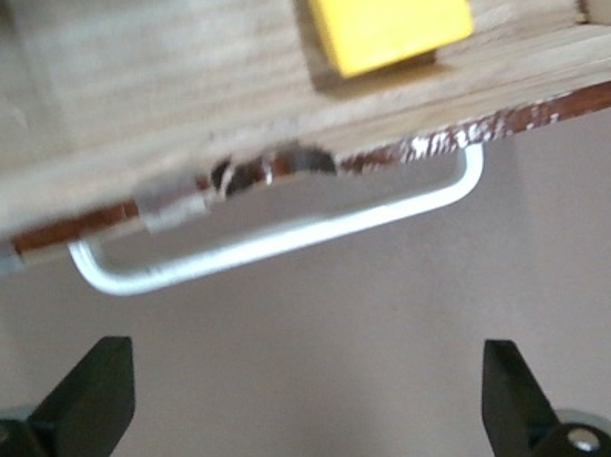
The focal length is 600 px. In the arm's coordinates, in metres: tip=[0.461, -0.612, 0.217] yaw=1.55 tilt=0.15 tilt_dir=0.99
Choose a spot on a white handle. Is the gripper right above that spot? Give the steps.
White handle: pixel (301, 232)
Spot straight below the gripper: (285, 184)
Offset right in the picture: about 0.004 m
Offset up in the picture: about 0.008 m (as if seen from straight overhead; perspective puts the point's pixel below the landing spot)
Picture right, in the arm's axes = (cos(yaw), sin(yaw)) = (cos(1.55), sin(1.55)) = (0.021, 1.000)
Picture up, in the arm's axes = (-sin(yaw), cos(yaw)) = (-1.000, 0.021)
Move = offset right * picture right + offset up * picture up = 0.004 * (0.021, 1.000) + 0.008 * (-1.000, 0.021) = (-0.008, 0.004) m
New position = tip + move = (0.461, -0.612) + (-0.008, 0.004) = (0.453, -0.608) m
Length of the move = sqrt((-0.008)^2 + 0.004^2) = 0.009 m
Lined up (within 0.02 m)? 0.009 < 0.02, so yes
